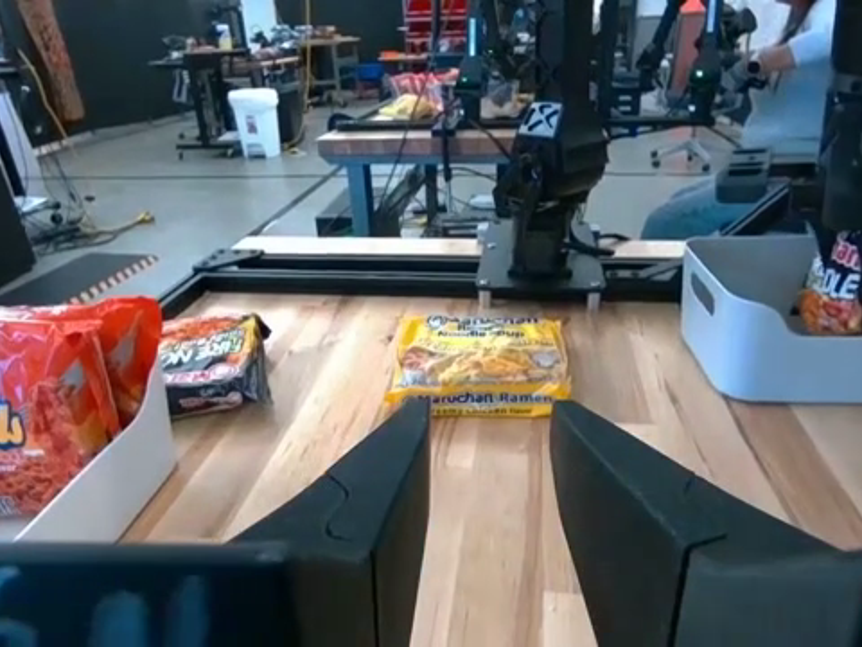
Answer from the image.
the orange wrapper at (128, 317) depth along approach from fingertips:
21.0 cm
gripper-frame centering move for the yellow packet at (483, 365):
right: 1.7 cm, down: 11.4 cm
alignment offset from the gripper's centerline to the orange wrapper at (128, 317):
left: 18.9 cm, down: 4.9 cm
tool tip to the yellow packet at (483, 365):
31.4 cm
